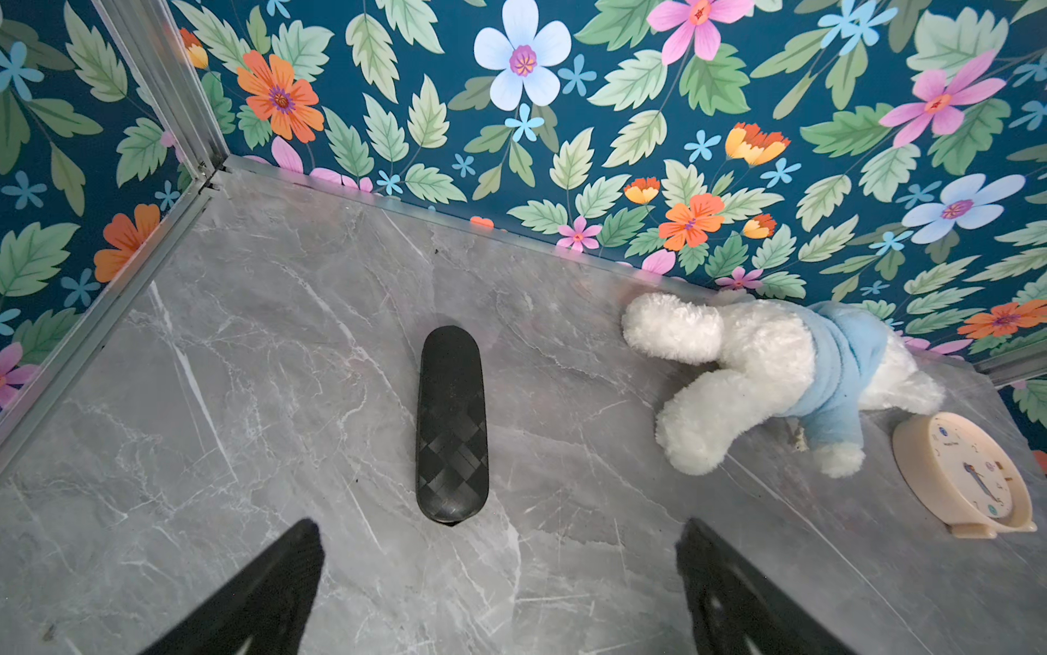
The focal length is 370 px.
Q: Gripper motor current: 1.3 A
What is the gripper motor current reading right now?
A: 1.3 A
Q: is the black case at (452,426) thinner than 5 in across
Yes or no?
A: Yes.
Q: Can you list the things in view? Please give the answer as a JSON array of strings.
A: ["black elongated case with a woven pattern", "white plush toy in a blue top", "pale peach clock", "grey marble-patterned surface", "floral wallpaper panels", "metal frame edging", "two dark gripper fingers"]
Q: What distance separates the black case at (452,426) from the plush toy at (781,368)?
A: 12.5 in.
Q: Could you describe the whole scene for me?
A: A dark two-fingered gripper looks down on a grey marble-patterned surface bordered by dark blue panels covered in colourful flowers and leaves. A black elongated case lies near the middle, while a fluffy white plush toy in a blue top and a pale peach clock are on the right.
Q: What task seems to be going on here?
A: The gripper seems to be open over a surface with a few objects, perhaps about to pick one up.
